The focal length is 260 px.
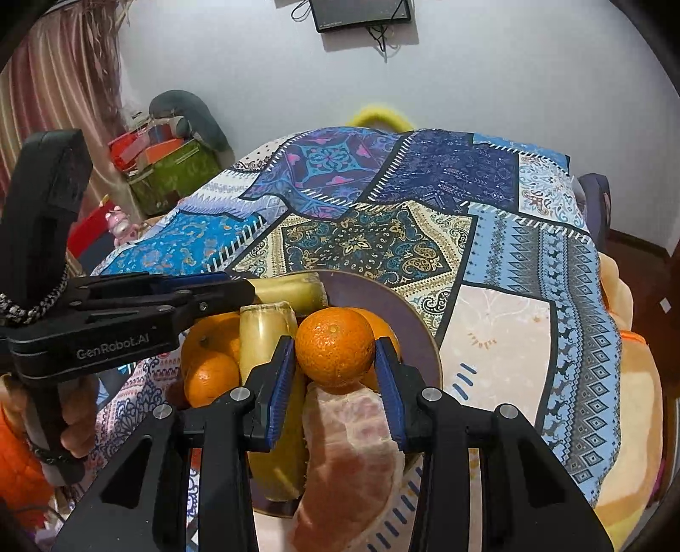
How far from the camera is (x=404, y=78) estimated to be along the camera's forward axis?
0.83 meters

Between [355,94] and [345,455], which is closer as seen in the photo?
[345,455]

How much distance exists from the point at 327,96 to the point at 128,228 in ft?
3.33

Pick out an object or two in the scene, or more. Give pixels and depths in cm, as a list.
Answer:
- peeled segment (353, 459): 9.8 cm

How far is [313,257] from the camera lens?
28.0 centimetres

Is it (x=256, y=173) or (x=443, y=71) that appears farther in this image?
(x=443, y=71)

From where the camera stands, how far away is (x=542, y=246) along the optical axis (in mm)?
227

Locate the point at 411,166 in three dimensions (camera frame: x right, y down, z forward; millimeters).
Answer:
(125, -179, 370)

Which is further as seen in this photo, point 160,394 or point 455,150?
point 455,150

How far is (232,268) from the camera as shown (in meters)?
0.29

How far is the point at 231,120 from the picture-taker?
3.976ft

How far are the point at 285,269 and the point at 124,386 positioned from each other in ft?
0.73

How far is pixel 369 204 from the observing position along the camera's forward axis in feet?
1.10

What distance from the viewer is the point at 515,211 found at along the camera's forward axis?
262 millimetres

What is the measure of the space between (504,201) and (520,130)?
96.5 centimetres

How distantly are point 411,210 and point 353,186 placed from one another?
119 mm

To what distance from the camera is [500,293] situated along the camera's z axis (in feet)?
0.65

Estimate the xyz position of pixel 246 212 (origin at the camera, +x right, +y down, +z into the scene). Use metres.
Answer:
(-0.123, -0.099, 0.359)
